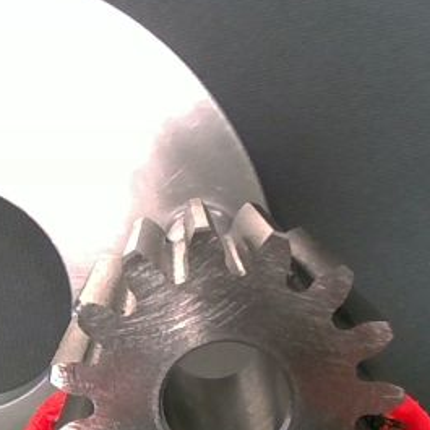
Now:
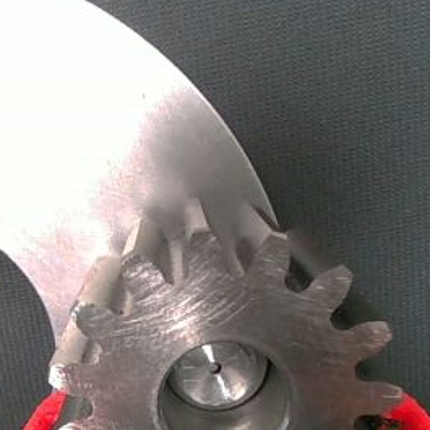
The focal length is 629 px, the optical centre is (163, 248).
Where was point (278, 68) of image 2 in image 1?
[254, 71]
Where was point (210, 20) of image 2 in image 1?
[197, 31]
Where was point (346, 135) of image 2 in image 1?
[312, 126]
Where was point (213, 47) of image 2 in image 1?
[200, 54]
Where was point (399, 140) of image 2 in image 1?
[357, 130]
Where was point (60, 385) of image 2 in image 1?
on the gripper
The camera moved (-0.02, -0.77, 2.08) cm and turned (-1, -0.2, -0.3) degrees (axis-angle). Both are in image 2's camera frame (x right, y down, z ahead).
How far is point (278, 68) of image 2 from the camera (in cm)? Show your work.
In image 1: (254, 71)
Lens distortion: small
With the camera's turn undone = (254, 71) rotated by (1, 0.2, 0.3) degrees = (258, 59)
Disparity in x = 258 - 278 = -20 px
Pixels from centre = 258 - 163 = 95 px
Depth = (focal length * move right - pixels from centre * move ahead) / disparity = (629 * (-0.02) - 95 * 2.08) / (-20) = (-12.58 - 197.6) / (-20) = -210.18 / (-20) = 10.5 cm
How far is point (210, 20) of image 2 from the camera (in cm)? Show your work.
In image 1: (197, 31)
Lens distortion: small
With the camera's turn undone = (197, 31) rotated by (1, 0.2, 0.3) degrees = (201, 19)
Disparity in x = 201 - 210 = -9 px, too small to triangulate
Depth: about 10.5 cm
